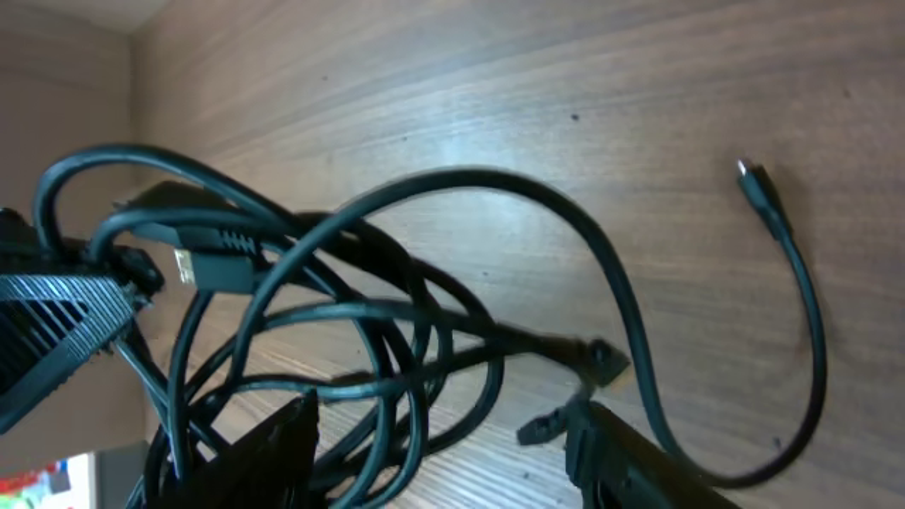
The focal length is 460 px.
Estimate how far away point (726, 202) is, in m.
0.251
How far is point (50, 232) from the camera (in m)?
0.147
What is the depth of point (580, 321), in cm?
30.9
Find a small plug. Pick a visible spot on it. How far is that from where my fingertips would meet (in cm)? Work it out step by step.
Where the fingertips would meet: at (446, 422), depth ≈ 9.5 cm
Small plug: at (755, 183), depth ≈ 23.4 cm
Forward = object depth − fingertip depth = 23.4 − 9.5 = 13.9 cm
Right of the fingertips ≈ 15.9 cm
Down from the fingertips ≈ -7.1 cm
Straight-line distance = √(forward² + right² + down²) = √(13.9² + 15.9² + (-7.1)²) = 22.3 cm
